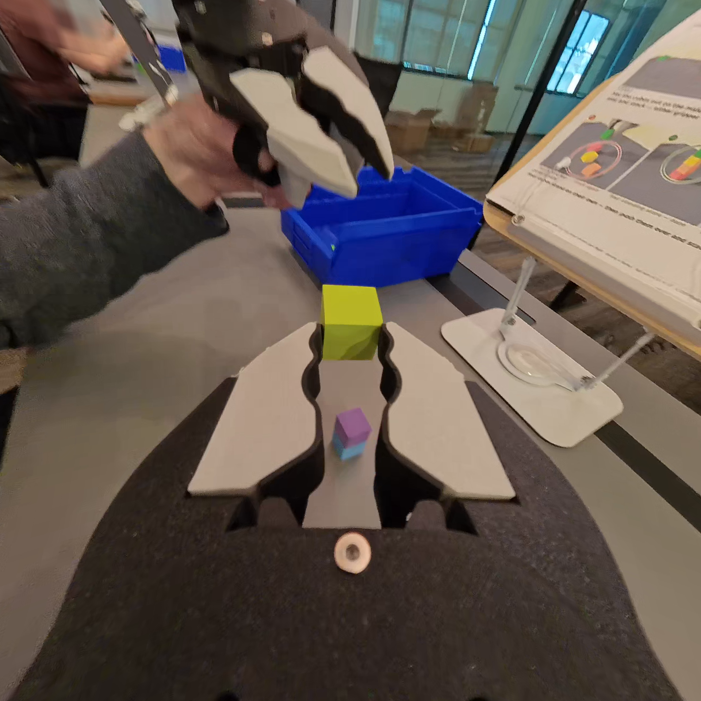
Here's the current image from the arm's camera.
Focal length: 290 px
How far does point (x=345, y=433) lie from the point of view of this shot? Answer in a sentence.
It's roughly 26.9 cm from the lens.
Depth reading at point (x=534, y=176)? Tell me briefly.
35.9 cm.
Is point (x=215, y=59) or is point (x=670, y=33) the farther one from the camera? Answer in a sentence.
That would be point (x=670, y=33).
How much distance separates the camera from point (x=403, y=180)? Answer in a sentence.
It's about 61.4 cm away.
Guess how far point (x=493, y=220) is from the lens. Answer in a sentence.
Point (x=493, y=220) sits about 37.5 cm away.
Camera distance of point (x=641, y=269)? Tell me briefly.
Somewhere near 27.4 cm.
In three-dimensional space, how far apart are point (x=345, y=433) and point (x=493, y=220)? Tell me briefly.
32.3 cm
